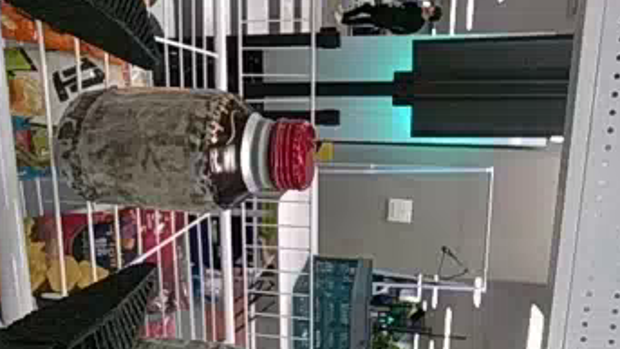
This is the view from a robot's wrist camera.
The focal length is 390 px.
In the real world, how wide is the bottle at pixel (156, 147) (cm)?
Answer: Around 6.1 cm
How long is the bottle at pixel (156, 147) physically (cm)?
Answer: Around 13.4 cm
